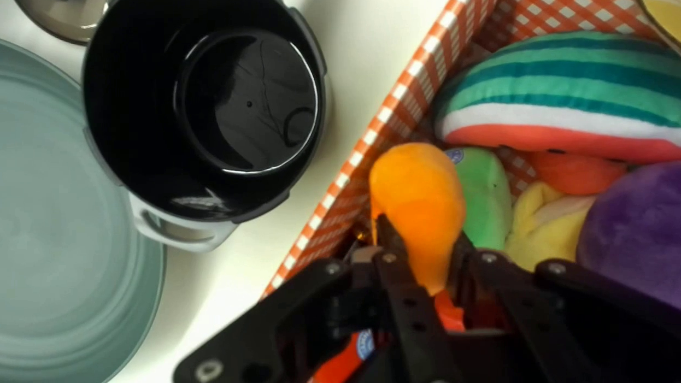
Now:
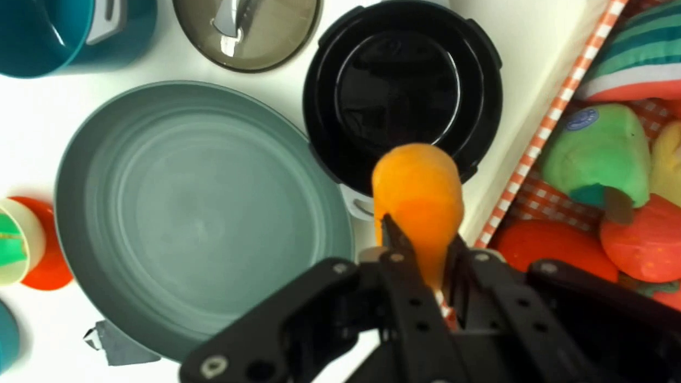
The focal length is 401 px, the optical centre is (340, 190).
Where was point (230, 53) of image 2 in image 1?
[61, 17]
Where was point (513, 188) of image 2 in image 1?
[316, 222]
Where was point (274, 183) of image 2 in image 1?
[96, 183]
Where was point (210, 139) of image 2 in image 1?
[22, 117]
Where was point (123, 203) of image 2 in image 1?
out of view
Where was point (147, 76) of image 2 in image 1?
out of view
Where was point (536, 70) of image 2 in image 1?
hidden
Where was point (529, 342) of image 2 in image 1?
on the gripper
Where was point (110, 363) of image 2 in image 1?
out of view
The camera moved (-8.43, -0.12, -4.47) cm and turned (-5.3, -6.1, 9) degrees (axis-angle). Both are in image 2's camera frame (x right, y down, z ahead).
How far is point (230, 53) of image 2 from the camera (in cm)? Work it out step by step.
Match in image 1: (61, 17)
Lens distortion: small
Corrected for the turn = (61, 17) rotated by (5.3, 6.1, -9) degrees = (86, 27)
Disparity in x = 86 - 230 = -144 px
Pixels from centre = 86 - 340 = -254 px
Depth = (focal length * move right - pixels from centre * move ahead) / disparity = (401 * (-8.43) - (-254) * (-4.47)) / (-144) = (-3380.43 - 1135.38) / (-144) = -4515.81 / (-144) = 31.4 cm
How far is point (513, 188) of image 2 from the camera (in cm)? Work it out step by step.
Match in image 1: (316, 222)
Lens distortion: small
Corrected for the turn = (316, 222) rotated by (5.3, 6.1, -9) degrees = (361, 185)
Disparity in x = 361 - 513 = -152 px
Pixels from centre = 361 - 340 = 21 px
Depth = (focal length * move right - pixels from centre * move ahead) / disparity = (401 * (-8.43) - 21 * (-4.47)) / (-152) = (-3380.43 - (-93.87)) / (-152) = -3286.56 / (-152) = 21.6 cm
